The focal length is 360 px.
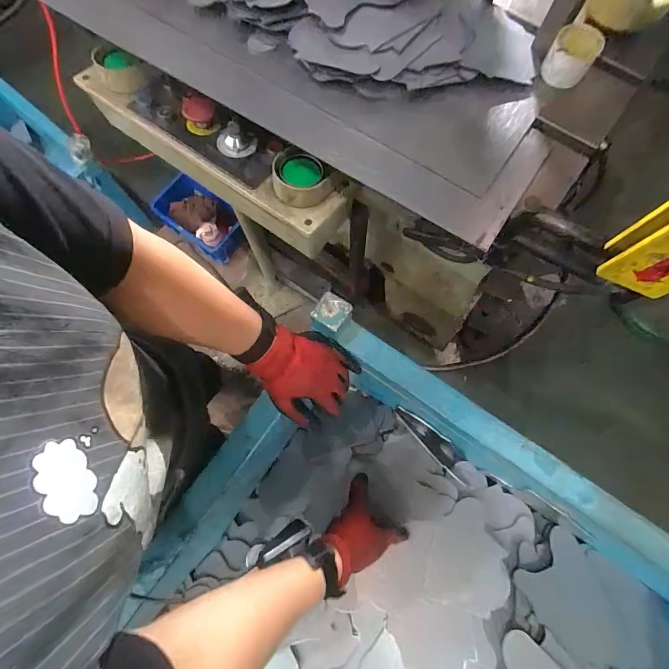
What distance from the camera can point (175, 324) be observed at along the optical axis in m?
0.326

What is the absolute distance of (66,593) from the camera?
17.6 centimetres

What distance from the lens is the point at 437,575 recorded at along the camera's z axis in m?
0.544

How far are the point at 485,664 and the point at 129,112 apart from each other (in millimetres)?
1048

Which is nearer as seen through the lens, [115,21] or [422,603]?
[422,603]

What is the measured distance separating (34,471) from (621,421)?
5.782 feet

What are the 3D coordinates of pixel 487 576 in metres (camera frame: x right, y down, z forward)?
(0.224, 0.355, 0.540)

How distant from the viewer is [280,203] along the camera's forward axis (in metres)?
0.597

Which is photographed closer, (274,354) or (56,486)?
(56,486)

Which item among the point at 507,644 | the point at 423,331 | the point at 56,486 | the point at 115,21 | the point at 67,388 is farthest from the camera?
the point at 423,331

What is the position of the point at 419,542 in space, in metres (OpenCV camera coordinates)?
(0.132, 0.323, 0.569)

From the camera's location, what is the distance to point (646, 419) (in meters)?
1.367

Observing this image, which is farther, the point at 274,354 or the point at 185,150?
the point at 185,150

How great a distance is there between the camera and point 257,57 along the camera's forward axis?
1.939 feet

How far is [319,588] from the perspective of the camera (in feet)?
1.278

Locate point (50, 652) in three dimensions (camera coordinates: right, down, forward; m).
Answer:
(-0.129, 0.144, 0.165)

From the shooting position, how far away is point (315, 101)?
58.2 cm

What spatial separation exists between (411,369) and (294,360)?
15.7 cm

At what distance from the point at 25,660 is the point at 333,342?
38.3 centimetres

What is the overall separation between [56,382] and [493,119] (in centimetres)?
64.6

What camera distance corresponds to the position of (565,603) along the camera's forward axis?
530 mm

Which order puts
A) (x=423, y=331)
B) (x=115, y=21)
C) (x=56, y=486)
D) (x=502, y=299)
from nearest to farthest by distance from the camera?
(x=56, y=486), (x=115, y=21), (x=423, y=331), (x=502, y=299)

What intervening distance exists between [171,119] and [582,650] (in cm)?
104.4
